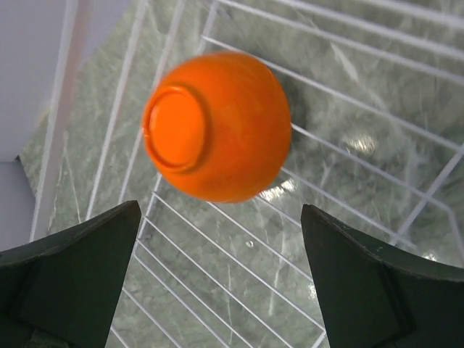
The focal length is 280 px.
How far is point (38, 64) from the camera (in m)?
0.32
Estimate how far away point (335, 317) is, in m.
0.10
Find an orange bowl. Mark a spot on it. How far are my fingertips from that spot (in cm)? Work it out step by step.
Where the fingertips would meet: at (219, 209), depth ~ 14.9 cm
Orange bowl: at (216, 126), depth ~ 16.7 cm
Forward = object depth - fingertip depth = 16.7 - 14.9 = 1.8 cm
Right of the fingertips ~ -0.3 cm
Down from the fingertips ~ -4.7 cm
Total distance = sqrt(forward**2 + right**2 + down**2) = sqrt(1.8**2 + (-0.3)**2 + (-4.7)**2) = 5.0 cm
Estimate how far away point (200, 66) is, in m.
0.18
